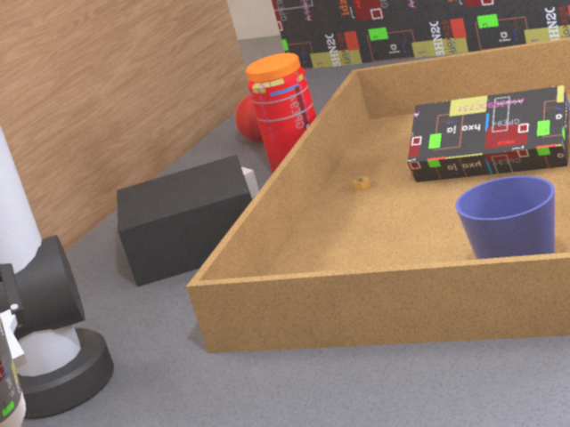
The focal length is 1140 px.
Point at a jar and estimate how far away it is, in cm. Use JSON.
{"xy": [280, 103], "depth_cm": 142.2}
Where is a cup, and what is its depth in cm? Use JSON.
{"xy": [512, 229], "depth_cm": 101.0}
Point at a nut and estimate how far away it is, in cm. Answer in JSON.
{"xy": [361, 183], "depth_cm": 136.6}
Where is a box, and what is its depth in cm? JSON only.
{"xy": [490, 134], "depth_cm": 130.5}
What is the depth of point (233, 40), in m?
1.955
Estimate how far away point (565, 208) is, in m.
1.188
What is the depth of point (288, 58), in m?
1.436
